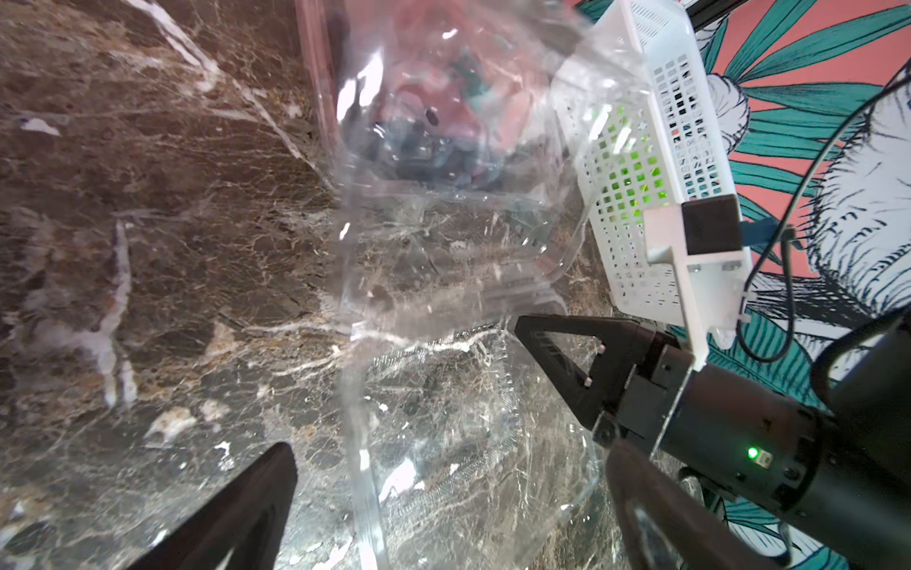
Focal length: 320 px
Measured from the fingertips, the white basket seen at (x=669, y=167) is 0.301 m away.
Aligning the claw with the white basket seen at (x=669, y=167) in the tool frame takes 0.194 m right and 0.041 m up.
